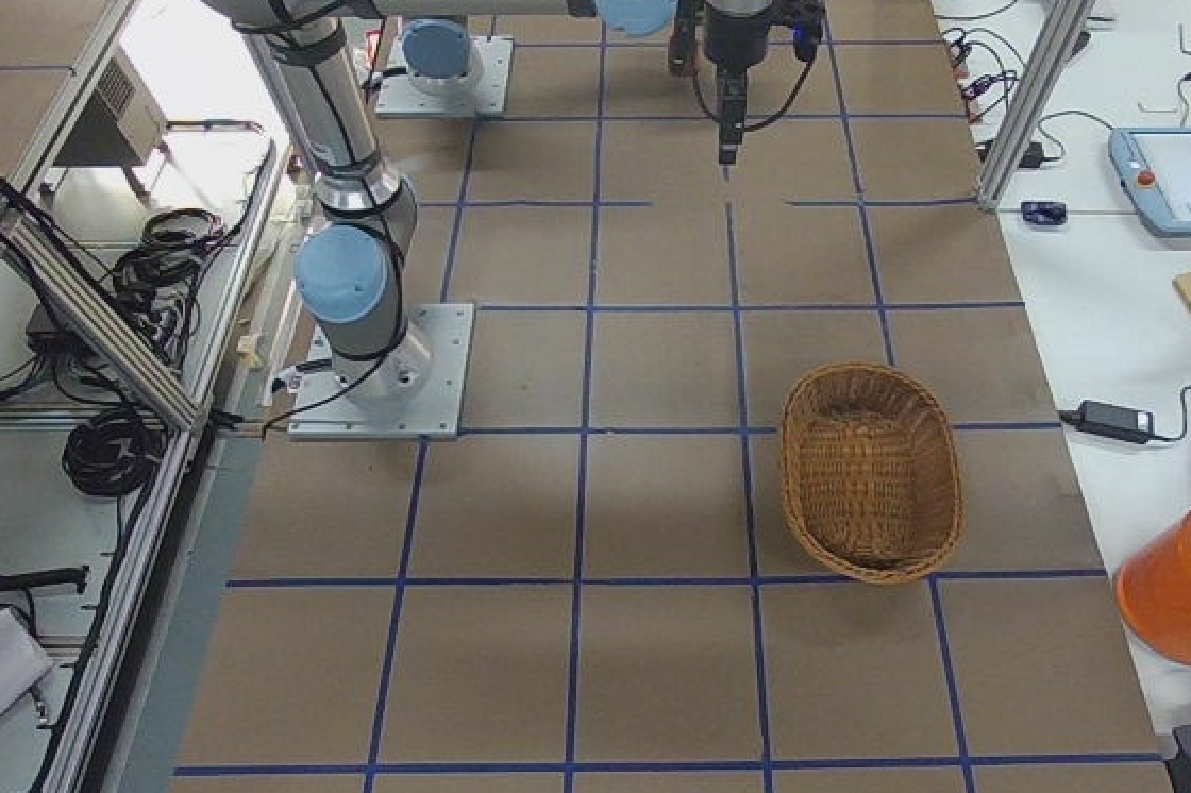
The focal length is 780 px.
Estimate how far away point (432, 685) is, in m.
1.00
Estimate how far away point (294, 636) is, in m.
1.03
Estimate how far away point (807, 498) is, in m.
1.10
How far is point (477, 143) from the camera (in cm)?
150.5
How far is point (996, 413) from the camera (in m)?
1.19
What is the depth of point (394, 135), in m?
1.52
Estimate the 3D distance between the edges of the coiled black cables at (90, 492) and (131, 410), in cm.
21.4
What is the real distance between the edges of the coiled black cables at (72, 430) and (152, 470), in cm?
24.0
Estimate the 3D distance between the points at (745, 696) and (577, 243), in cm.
83.1
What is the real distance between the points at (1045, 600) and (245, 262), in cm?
223.0
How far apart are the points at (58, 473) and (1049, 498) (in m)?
2.14
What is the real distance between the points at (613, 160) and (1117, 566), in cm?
110.5
